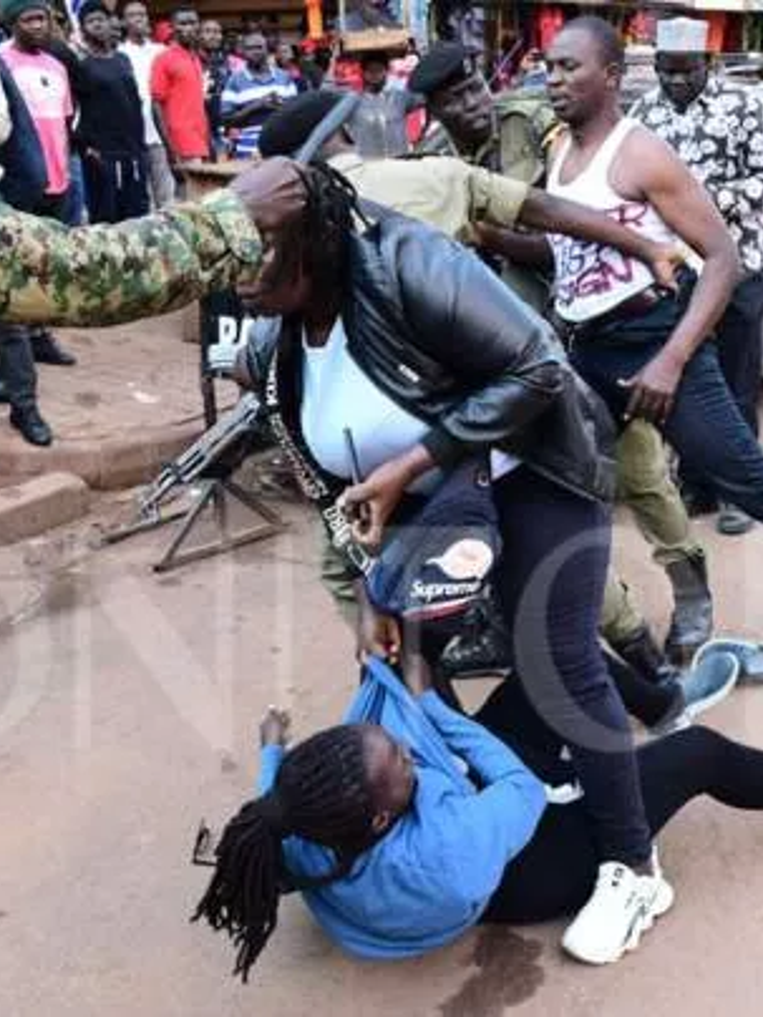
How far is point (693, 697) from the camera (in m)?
3.910
